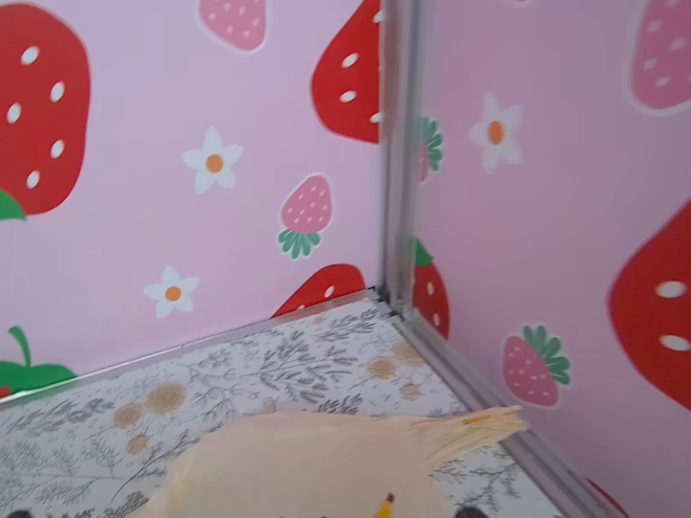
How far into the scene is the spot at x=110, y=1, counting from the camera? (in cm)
36.1 centimeters.

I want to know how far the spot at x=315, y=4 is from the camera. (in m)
0.445 meters.

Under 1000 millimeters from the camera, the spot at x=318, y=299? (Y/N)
Y.

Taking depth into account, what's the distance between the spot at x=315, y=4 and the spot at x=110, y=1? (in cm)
18.9 centimeters.

